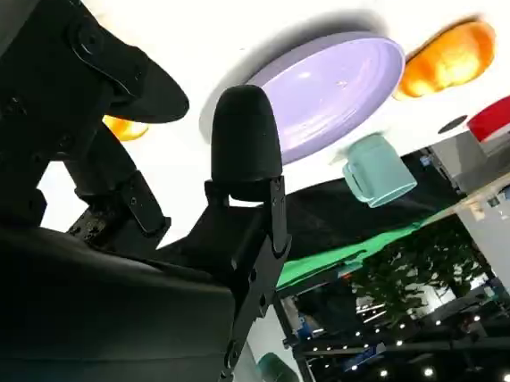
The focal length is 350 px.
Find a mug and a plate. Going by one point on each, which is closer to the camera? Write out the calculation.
Mug: at (375, 169), depth ≈ 51.6 cm
Plate: at (330, 86), depth ≈ 34.4 cm
Compare the depths: 34.4 < 51.6
Closer to the camera: plate
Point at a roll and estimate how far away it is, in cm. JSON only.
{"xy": [446, 58], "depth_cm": 33.8}
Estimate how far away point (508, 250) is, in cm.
187.4
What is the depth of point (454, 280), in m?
3.251
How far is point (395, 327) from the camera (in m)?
4.540
